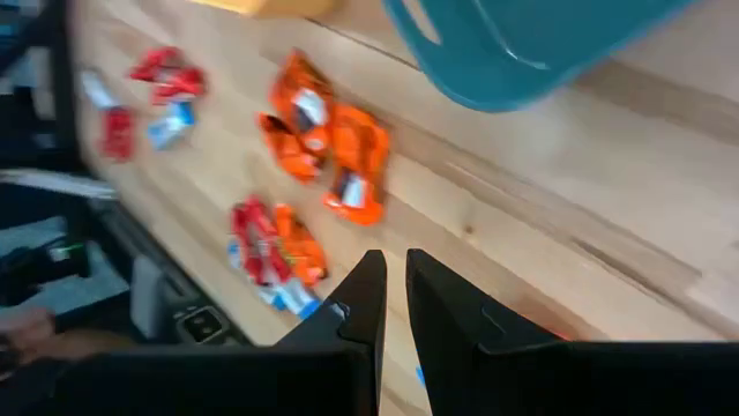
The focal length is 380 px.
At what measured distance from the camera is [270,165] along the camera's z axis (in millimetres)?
342

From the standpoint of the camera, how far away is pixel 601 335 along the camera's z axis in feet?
0.705

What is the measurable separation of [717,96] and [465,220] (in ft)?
0.439

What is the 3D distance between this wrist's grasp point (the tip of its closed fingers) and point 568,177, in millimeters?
141

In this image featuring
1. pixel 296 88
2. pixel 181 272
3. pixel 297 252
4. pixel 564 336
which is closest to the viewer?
pixel 564 336

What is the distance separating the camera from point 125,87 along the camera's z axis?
467 millimetres

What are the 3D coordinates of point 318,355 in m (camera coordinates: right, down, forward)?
(-0.005, 0.014, 0.035)

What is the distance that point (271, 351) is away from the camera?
0.115ft

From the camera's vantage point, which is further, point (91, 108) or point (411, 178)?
point (91, 108)

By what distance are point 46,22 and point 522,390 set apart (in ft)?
2.509

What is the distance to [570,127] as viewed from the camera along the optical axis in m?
0.196

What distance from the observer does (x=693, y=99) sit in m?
0.165

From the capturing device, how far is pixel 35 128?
2.174 ft

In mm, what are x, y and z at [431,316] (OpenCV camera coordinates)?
(14, 23, 80)

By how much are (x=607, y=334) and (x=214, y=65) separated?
0.375m

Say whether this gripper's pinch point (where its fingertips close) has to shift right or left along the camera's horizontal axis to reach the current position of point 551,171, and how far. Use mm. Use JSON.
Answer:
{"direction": "right", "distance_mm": 92}

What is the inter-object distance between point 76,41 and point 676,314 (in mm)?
726

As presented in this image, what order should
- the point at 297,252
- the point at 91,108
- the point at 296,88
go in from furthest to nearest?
1. the point at 91,108
2. the point at 297,252
3. the point at 296,88

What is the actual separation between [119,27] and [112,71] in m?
0.064

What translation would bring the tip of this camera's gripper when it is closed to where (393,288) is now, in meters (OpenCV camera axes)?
(0.010, 0.046, 0.188)

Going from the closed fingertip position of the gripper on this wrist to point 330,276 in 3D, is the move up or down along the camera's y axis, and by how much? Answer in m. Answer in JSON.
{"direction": "down", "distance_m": 0.044}

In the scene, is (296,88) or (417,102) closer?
(417,102)

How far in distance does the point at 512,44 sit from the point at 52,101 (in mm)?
748

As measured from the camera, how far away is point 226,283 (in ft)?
1.449

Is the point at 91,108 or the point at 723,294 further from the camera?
the point at 91,108

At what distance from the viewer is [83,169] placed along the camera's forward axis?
0.657 meters

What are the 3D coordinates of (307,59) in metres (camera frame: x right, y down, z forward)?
(-0.045, -0.111, 0.286)
